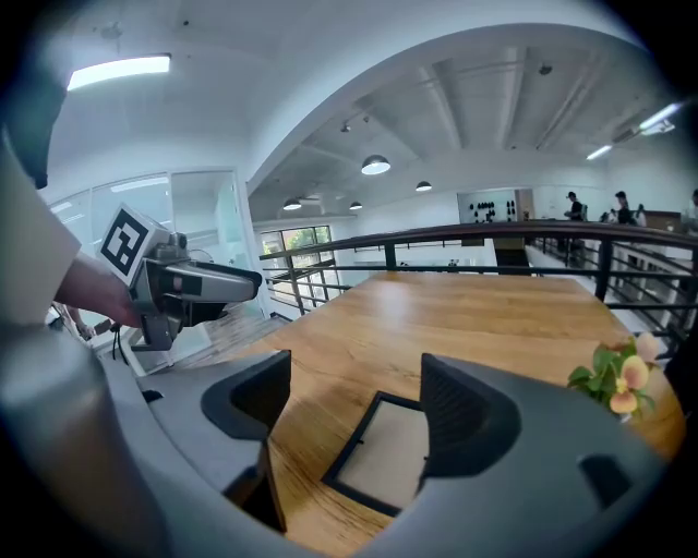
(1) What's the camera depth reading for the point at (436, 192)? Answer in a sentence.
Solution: The camera is separated from the point at (436, 192) by 4.83 m.
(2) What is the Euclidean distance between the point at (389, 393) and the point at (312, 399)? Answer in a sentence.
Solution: Going straight from the point at (389, 393) to the point at (312, 399) covers 0.13 m.
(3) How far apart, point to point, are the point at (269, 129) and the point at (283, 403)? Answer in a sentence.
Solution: The estimated distance from the point at (283, 403) to the point at (269, 129) is 2.45 m.
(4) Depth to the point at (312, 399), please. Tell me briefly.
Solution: The point at (312, 399) sits 0.24 m from the camera.
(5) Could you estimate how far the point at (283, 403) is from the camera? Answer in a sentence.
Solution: In camera coordinates, the point at (283, 403) has a depth of 0.07 m.
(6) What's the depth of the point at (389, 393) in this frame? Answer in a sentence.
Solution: Seen from the camera, the point at (389, 393) lies at a depth of 0.22 m.
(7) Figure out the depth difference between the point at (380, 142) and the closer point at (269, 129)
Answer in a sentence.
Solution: The point at (380, 142) is farther from the camera than the point at (269, 129) by 2.01 m.
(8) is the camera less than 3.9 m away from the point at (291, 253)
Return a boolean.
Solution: True
